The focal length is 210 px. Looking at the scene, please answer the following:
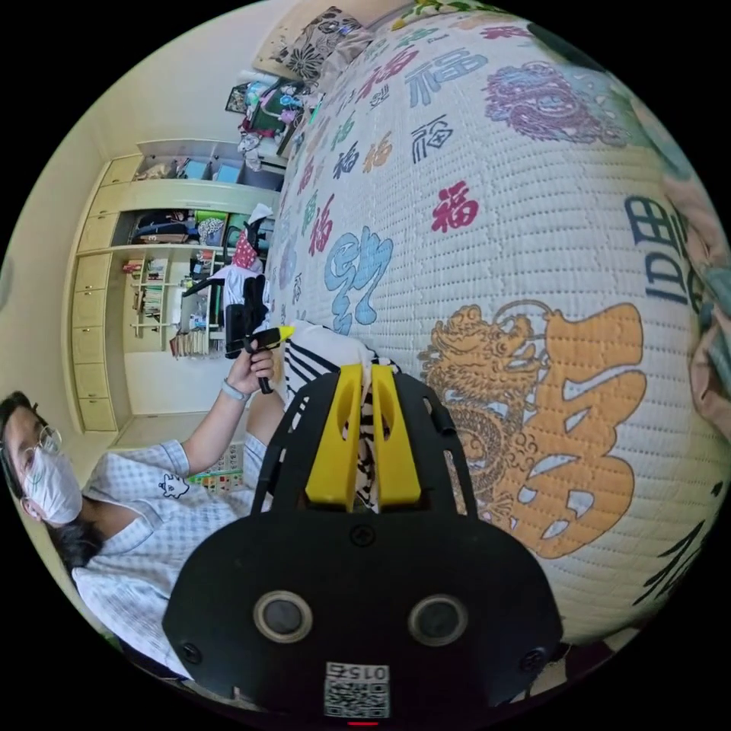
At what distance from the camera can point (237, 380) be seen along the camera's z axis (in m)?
0.409

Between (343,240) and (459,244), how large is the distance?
0.574 ft

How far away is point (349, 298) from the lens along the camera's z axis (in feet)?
0.784

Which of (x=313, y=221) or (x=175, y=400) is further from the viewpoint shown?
(x=175, y=400)

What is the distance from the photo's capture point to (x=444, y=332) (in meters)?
0.141

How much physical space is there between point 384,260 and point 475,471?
0.632 feet

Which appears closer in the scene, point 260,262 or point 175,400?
point 260,262

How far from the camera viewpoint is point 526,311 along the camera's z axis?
9.5 cm

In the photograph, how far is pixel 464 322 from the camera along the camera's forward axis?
12.8 centimetres

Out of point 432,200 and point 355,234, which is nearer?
point 432,200

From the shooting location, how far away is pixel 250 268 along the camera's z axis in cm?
105.4

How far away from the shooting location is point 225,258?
1289mm

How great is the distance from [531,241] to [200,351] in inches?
94.43

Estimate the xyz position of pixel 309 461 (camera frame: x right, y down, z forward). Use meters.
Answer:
(-0.020, 0.030, 0.068)

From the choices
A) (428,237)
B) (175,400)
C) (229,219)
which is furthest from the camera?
(175,400)

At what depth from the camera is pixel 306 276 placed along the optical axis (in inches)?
14.07

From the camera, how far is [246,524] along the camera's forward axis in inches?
1.74

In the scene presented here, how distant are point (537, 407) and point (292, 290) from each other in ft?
1.549

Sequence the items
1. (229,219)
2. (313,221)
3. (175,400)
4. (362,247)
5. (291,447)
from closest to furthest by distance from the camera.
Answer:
1. (291,447)
2. (362,247)
3. (313,221)
4. (229,219)
5. (175,400)

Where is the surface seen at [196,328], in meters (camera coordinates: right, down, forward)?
(-1.801, -0.463, 1.813)

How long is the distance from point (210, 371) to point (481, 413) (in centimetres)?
277.0

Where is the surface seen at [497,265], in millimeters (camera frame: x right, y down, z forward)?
(78, -64, 105)
